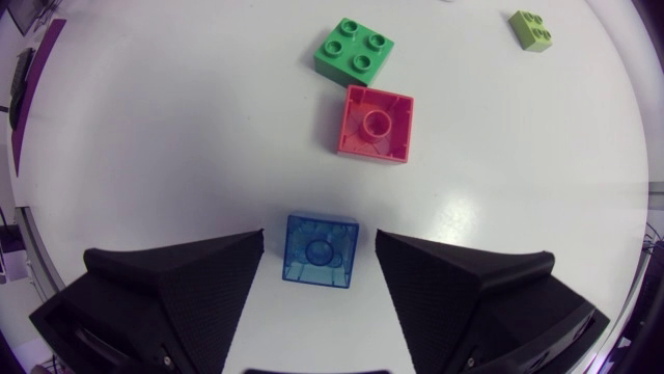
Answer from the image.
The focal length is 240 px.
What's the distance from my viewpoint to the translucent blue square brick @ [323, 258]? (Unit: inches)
4.0 inches

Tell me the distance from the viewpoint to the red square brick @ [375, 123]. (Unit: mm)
109 millimetres

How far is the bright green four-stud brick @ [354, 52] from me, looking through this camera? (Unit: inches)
4.2 inches

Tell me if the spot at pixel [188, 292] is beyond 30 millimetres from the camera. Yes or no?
yes

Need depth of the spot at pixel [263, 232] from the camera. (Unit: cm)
12.4 centimetres

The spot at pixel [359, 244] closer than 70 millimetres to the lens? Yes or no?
no

